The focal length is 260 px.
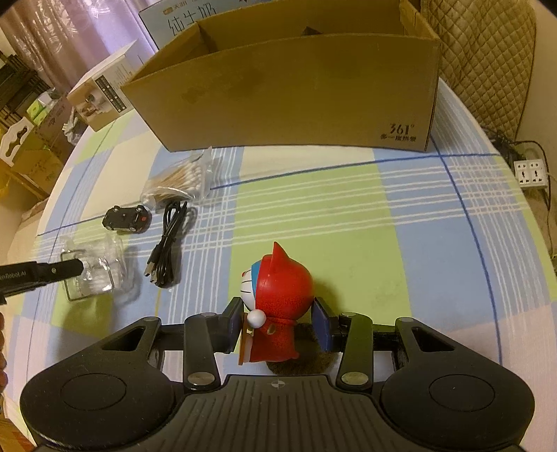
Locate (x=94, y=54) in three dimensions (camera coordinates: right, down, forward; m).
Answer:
(-1.108, -1.069, 1.032)

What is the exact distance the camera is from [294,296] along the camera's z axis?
0.127 m

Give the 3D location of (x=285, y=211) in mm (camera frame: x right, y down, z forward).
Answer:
(7, -14, 248)

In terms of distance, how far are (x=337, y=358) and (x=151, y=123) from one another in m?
0.337

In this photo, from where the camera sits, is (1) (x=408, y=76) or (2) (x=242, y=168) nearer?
(1) (x=408, y=76)

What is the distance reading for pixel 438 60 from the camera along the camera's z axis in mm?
149

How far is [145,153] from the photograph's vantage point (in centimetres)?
37.4

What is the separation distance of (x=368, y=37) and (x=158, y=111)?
0.246m

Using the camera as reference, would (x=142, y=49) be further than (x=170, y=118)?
Yes

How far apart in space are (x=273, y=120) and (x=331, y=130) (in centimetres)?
6.1

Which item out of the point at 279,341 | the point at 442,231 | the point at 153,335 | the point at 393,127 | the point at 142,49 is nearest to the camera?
the point at 153,335

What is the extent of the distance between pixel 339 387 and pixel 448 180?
0.243 m

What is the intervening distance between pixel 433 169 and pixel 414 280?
12.3 cm

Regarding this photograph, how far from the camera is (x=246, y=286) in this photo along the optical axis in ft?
0.443

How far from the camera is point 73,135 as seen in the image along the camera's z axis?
0.862 meters

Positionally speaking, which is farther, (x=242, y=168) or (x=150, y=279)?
(x=242, y=168)

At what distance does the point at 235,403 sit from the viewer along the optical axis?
1.85 inches

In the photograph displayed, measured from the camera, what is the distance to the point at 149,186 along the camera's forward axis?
286 millimetres

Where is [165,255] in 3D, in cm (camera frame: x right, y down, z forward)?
(-11.0, 2.8, 23.9)

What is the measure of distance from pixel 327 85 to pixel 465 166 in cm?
16.7

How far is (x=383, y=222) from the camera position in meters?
0.217

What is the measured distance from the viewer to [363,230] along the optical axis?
8.60 inches

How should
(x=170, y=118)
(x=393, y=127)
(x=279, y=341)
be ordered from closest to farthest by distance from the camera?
1. (x=279, y=341)
2. (x=393, y=127)
3. (x=170, y=118)
